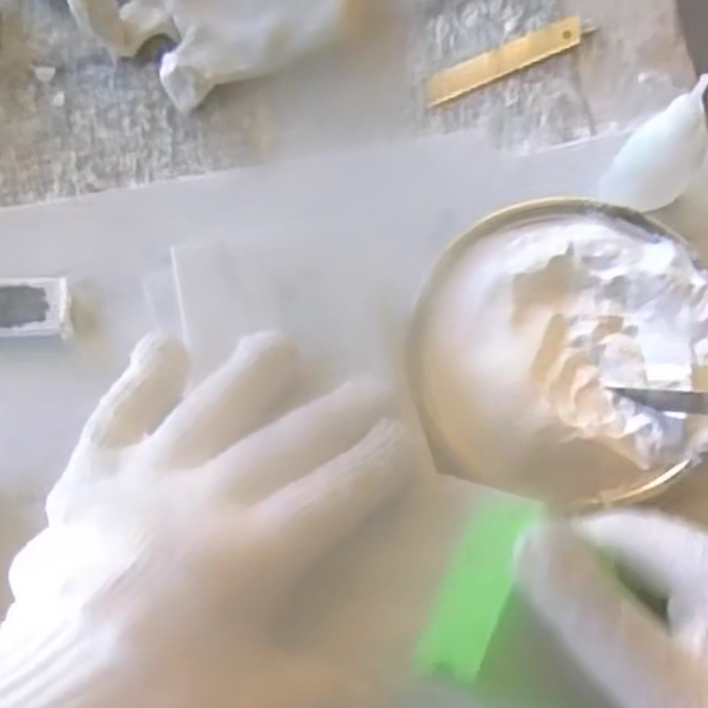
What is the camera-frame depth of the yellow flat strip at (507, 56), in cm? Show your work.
Edges: (424, 96), (586, 25)
Actual span parallel to the image plane ≈ 9.7 cm
Apparent span = sqrt((586 - 424)^2 + (96 - 25)^2) = 177 px
Focal length ≈ 900 px
Distance from the camera = focal length * actual span / apparent span = 900 * 9.7 / 177 = 49.3 cm
